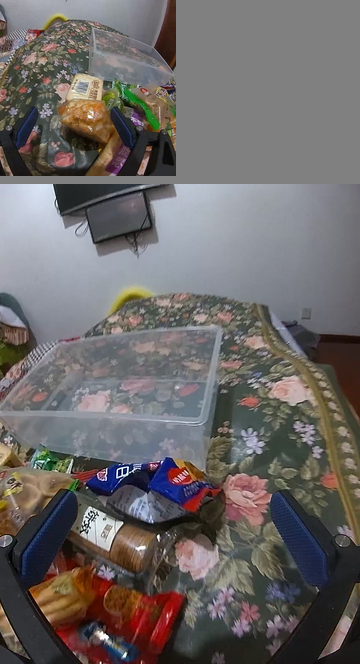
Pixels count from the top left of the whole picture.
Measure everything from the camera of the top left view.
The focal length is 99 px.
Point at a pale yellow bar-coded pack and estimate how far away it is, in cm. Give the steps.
Pixel: (83, 87)
Edges: (70, 87), (102, 89)
Apparent size = sqrt((102 - 70)**2 + (89 - 87)**2) = 32 px
True size ~ 5.4 cm
Distance = focal length * true size / apparent size = 99 * 5.4 / 32 = 16.7 cm
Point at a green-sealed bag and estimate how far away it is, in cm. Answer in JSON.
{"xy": [146, 105], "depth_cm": 10.6}
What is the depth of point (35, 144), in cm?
11.4
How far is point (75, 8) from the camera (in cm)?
119.0
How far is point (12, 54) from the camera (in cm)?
55.7
